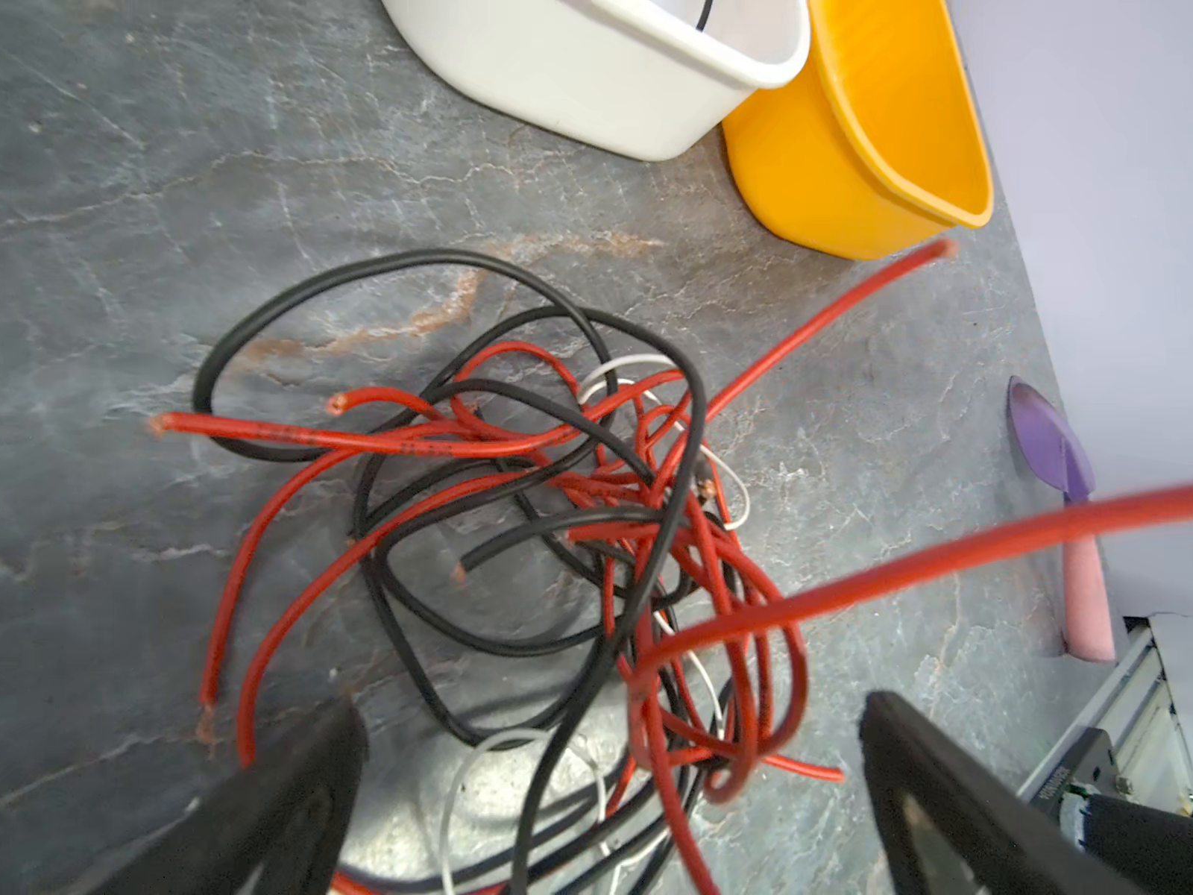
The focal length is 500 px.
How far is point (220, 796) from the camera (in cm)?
6.8
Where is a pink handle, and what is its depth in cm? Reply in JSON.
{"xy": [1086, 591], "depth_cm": 36.8}
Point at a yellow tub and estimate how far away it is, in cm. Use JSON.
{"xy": [857, 151], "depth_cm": 20.7}
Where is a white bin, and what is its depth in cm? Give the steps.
Location: (614, 72)
Opposite edges: (446, 80), (789, 80)
Apparent size = 789 − 446 = 343 px
Real size ≈ 12.1 cm
Depth = focal length × real size ÷ apparent size = 500 × 12.1 ÷ 343 = 17.6 cm
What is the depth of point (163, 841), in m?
0.061
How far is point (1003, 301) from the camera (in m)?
0.456
